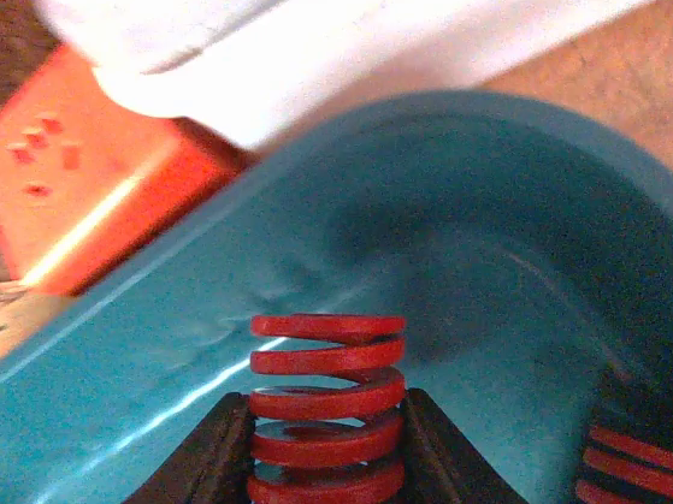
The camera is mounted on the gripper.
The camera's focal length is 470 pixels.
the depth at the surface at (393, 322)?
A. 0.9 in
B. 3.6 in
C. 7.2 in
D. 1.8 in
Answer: B
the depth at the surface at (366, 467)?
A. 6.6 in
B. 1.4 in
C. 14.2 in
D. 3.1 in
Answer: D
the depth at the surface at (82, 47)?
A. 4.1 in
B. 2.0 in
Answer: A
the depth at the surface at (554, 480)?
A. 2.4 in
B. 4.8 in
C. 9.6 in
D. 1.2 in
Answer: B
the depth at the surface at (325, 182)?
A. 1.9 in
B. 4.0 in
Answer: B
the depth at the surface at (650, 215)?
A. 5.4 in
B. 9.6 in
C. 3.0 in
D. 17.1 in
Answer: C
